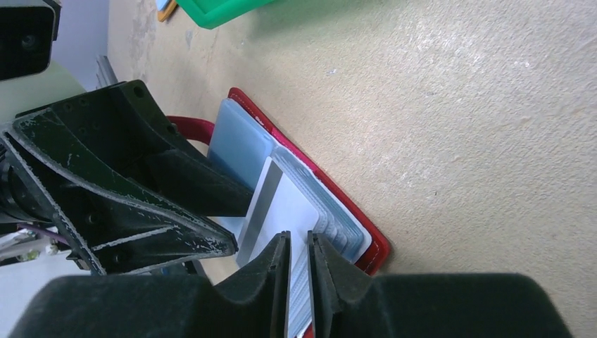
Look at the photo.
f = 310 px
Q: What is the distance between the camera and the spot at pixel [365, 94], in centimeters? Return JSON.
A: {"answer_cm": 14}
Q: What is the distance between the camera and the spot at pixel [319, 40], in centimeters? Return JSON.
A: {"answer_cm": 16}
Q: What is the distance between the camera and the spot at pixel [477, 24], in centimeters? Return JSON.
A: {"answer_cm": 10}
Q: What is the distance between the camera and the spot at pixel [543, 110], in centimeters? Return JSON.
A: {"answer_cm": 9}
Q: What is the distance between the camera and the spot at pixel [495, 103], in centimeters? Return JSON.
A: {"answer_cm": 10}
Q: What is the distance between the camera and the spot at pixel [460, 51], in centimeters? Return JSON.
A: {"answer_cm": 11}
